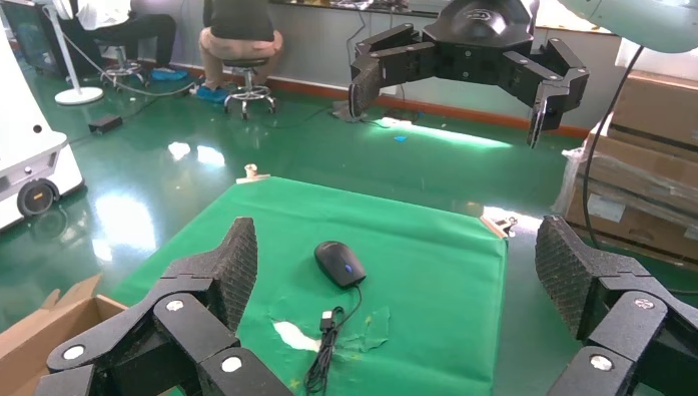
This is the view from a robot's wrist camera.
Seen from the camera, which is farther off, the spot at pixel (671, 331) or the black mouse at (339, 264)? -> The black mouse at (339, 264).
